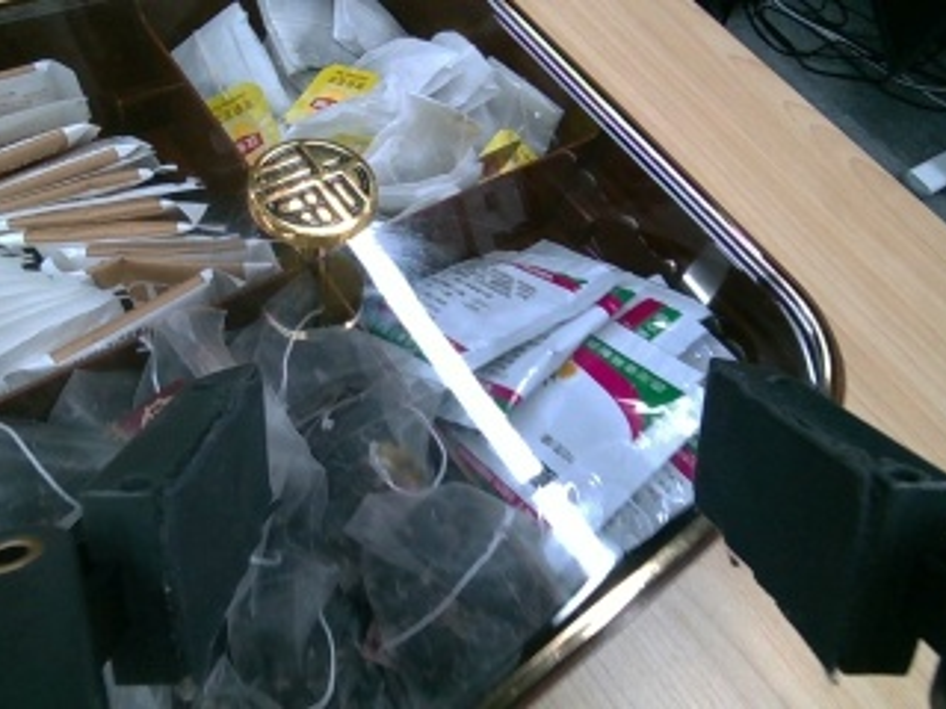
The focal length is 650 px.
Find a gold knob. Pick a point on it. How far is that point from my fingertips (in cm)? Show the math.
Where the fingertips would meet: pixel (481, 391), depth ≈ 11.2 cm
Gold knob: pixel (311, 178), depth ≈ 16.4 cm
Ahead = object depth - fingertip depth = 16.4 - 11.2 = 5.2 cm
Right of the fingertips ≈ -3.9 cm
Down from the fingertips ≈ -5.1 cm
Total distance = √(ahead² + right² + down²) = √(5.2² + (-3.9)² + (-5.1)²) = 8.3 cm
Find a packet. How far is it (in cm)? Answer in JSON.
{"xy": [504, 293], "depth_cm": 21.6}
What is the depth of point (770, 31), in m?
1.53
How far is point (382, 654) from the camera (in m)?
0.15
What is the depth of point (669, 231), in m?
0.23
